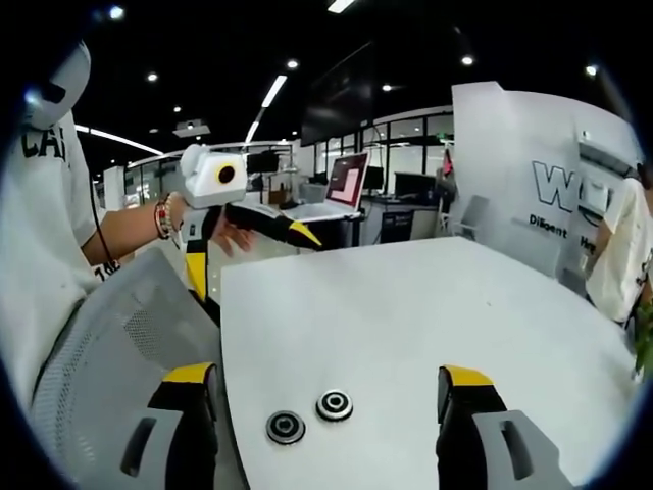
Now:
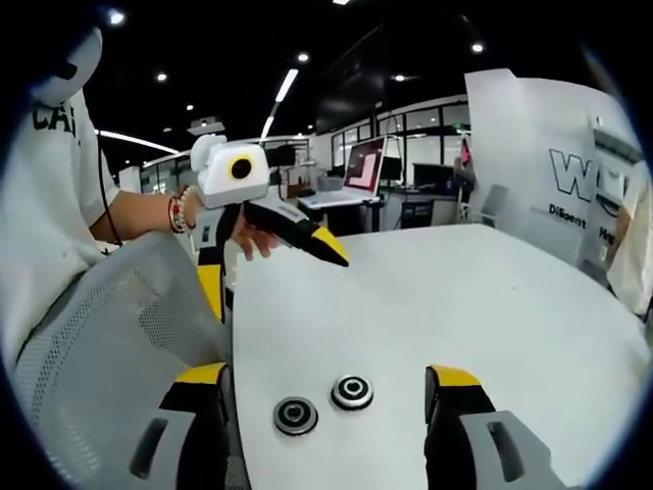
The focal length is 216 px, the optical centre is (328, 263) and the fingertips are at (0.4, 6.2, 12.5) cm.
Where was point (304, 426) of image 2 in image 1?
[294, 436]
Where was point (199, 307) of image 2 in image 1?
[184, 316]
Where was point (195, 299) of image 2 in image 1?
[180, 308]
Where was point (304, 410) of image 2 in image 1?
[293, 423]
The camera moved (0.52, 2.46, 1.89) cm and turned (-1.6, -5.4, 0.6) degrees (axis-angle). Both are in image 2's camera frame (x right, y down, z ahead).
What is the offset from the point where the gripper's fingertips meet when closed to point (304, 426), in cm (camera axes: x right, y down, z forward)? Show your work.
Match in image 1: (294, 436)
Lens distortion: too large to triangulate
Depth by eye: about 15.5 cm
Right of the camera: about -2.1 cm
Down from the camera: about 14.8 cm
Offset = (right, down, depth) - fingertips = (-2.1, 14.8, 15.5) - (0.4, 6.2, 12.5) = (-2.5, 8.6, 3.0) cm
Is that point where the fingertips would close? no
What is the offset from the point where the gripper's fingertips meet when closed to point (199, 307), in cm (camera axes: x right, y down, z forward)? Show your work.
Match in image 1: (184, 316)
Lens distortion: too large to triangulate
Depth by eye: about 28.0 cm
Right of the camera: about -19.4 cm
Down from the camera: about 6.7 cm
Offset = (right, down, depth) - fingertips = (-19.4, 6.7, 28.0) - (0.4, 6.2, 12.5) = (-19.8, 0.5, 15.5) cm
Is that point where the fingertips would close? no
